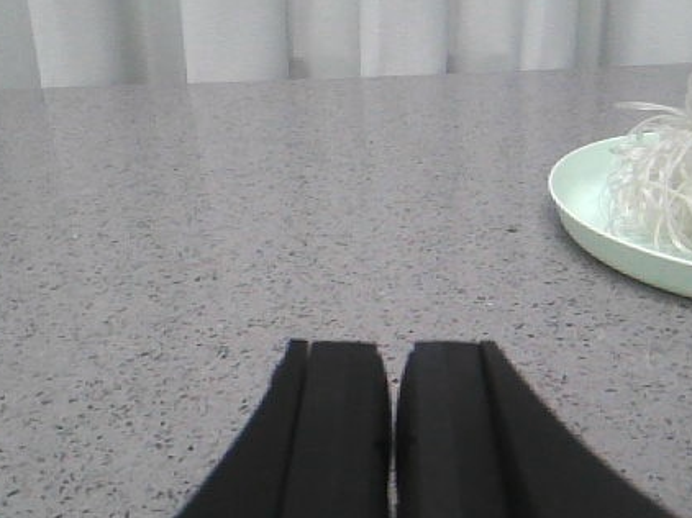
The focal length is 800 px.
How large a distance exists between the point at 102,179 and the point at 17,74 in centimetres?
30.4

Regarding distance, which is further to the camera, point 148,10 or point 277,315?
point 148,10

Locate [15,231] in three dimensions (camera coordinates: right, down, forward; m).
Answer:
(-0.168, -0.014, 0.424)

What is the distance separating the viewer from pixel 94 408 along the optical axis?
27.7cm

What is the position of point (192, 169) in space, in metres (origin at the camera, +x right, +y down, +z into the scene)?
(-0.094, -0.055, 0.499)

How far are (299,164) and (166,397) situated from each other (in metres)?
0.24

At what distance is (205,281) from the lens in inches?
14.08

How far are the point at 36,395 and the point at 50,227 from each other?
6.31 inches

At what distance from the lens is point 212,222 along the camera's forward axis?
0.42 meters

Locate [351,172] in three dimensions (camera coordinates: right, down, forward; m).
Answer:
(0.003, -0.051, 0.477)

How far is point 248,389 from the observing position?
0.919ft

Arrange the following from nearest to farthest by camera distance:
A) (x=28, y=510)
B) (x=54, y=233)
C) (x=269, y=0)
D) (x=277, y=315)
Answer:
(x=28, y=510)
(x=277, y=315)
(x=54, y=233)
(x=269, y=0)

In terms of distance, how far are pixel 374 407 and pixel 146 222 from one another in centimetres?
34.7

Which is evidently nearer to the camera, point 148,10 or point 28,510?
point 28,510

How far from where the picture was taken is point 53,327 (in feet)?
1.08

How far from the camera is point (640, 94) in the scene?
609mm

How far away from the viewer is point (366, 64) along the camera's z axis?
2.317 feet

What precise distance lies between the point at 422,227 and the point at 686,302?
132 mm

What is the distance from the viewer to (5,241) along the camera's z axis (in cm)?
41.1

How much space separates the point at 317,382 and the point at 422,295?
23.3cm

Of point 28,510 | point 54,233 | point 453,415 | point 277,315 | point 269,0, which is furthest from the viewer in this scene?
point 269,0

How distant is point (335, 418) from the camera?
9.5 cm

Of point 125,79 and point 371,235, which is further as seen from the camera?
point 125,79
